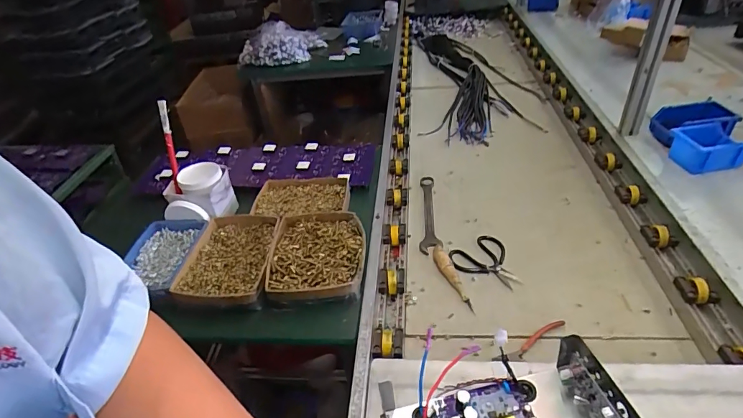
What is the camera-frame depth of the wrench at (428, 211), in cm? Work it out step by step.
Edge pixels: (427, 176), (427, 254)
True size across the line of sight ≈ 20.0 cm
Size in pixels = 254 - 176 = 78 px
Focal length ≈ 420 px
Depth = focal length × true size / size in pixels = 420 × 20.0 / 78 = 107.7 cm
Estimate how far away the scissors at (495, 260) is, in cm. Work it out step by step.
Edge pixels: (485, 235), (511, 290)
True size across the line of sight ≈ 13.5 cm
Size in pixels = √((511 - 485)² + (290 - 235)²) = 61 px
Depth = focal length × true size / size in pixels = 420 × 13.5 / 61 = 93.0 cm
